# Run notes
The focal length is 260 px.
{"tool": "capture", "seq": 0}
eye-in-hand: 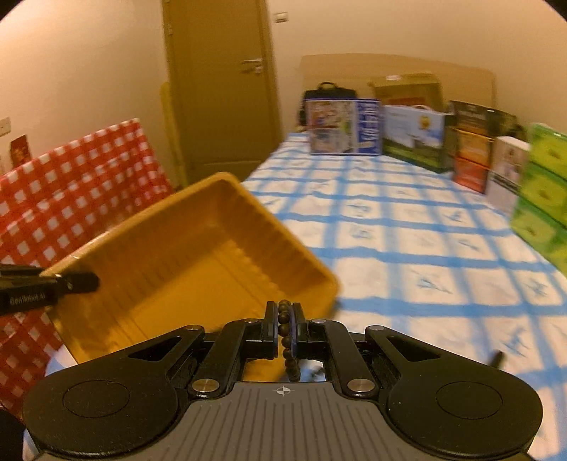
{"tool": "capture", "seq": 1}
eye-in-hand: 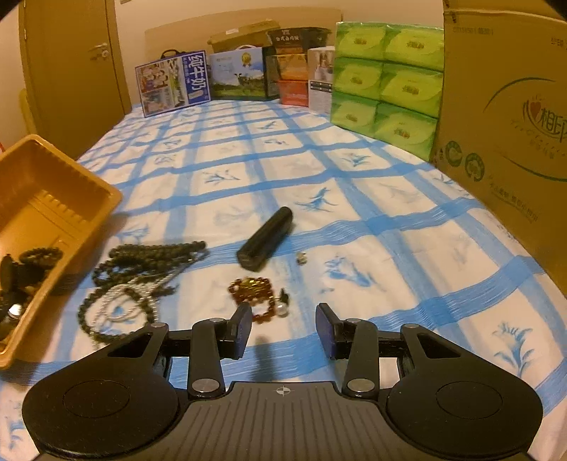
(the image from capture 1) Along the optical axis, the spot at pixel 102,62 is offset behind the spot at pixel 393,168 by 33.1 in.
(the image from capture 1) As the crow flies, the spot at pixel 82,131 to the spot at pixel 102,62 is 22.5 in.
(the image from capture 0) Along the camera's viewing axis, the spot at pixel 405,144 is 32.6 in out.
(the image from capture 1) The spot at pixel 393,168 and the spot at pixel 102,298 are 16.4 in apart.
